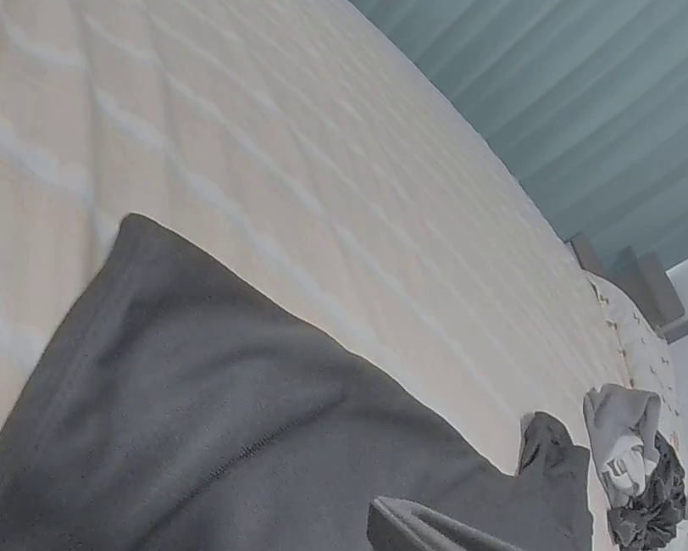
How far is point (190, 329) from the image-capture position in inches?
7.26

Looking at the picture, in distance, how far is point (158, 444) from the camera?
0.146m

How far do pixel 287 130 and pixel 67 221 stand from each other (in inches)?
9.68

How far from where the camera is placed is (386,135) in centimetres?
58.7

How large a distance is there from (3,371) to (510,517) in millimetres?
378

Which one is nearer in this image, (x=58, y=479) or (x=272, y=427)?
(x=58, y=479)

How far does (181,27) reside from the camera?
0.354 meters

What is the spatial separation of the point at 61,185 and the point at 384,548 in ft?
0.639

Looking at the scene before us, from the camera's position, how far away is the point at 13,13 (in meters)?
0.208

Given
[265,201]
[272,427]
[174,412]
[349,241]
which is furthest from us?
[349,241]

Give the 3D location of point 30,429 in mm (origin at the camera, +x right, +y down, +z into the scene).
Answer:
(-100, 53, 115)

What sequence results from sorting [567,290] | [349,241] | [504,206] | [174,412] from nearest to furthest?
[174,412], [349,241], [504,206], [567,290]

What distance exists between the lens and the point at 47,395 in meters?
0.125

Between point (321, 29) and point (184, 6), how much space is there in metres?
0.354

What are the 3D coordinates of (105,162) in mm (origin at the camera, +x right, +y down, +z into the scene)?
(-120, -62, 204)

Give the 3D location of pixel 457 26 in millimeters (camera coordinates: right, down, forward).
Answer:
(412, -778, 1387)

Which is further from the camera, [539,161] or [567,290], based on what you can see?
[539,161]

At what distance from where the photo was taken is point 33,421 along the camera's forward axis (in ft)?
0.385

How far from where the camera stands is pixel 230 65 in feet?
1.232

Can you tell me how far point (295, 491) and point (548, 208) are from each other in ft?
5.909

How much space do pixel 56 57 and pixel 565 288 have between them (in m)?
1.097

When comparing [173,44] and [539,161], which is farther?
[539,161]

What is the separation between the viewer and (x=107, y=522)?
0.117m
